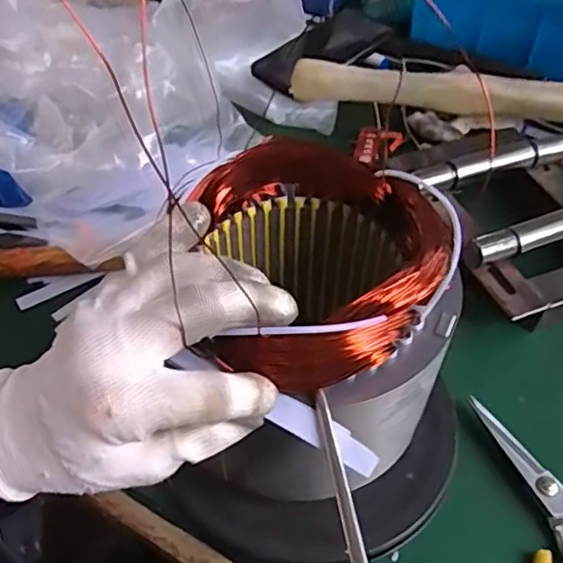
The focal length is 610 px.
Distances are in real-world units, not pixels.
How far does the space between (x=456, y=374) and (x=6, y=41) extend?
50.5cm

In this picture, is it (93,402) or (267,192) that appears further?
(267,192)

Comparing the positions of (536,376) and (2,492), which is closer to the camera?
(2,492)

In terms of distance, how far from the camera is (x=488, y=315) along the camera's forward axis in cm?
47.7

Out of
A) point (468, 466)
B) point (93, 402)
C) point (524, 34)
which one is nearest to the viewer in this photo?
point (93, 402)

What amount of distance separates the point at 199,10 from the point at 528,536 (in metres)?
0.56

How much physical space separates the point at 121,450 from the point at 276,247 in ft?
0.53

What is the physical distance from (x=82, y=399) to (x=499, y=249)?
0.35 m

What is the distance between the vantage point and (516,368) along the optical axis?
0.46 m

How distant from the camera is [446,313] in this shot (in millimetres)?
294

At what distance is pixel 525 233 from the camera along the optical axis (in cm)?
48.1

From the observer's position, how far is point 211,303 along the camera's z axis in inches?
9.03

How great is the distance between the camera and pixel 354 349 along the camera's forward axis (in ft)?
0.83

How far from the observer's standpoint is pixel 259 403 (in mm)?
243

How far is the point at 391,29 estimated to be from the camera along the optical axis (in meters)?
0.77

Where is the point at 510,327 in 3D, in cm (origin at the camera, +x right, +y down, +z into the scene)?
(17.3, 3.8, 47.5)

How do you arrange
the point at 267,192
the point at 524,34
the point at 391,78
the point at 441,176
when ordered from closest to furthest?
the point at 267,192
the point at 441,176
the point at 391,78
the point at 524,34

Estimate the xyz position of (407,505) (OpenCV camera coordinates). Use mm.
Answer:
(76, 137, 363)

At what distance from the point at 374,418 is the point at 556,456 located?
206 millimetres

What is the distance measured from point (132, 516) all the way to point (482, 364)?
0.27 metres

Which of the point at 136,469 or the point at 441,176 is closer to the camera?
the point at 136,469

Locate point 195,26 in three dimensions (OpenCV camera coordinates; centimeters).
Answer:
(-9.1, -25.9, 66.4)

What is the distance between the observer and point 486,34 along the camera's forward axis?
2.369 feet
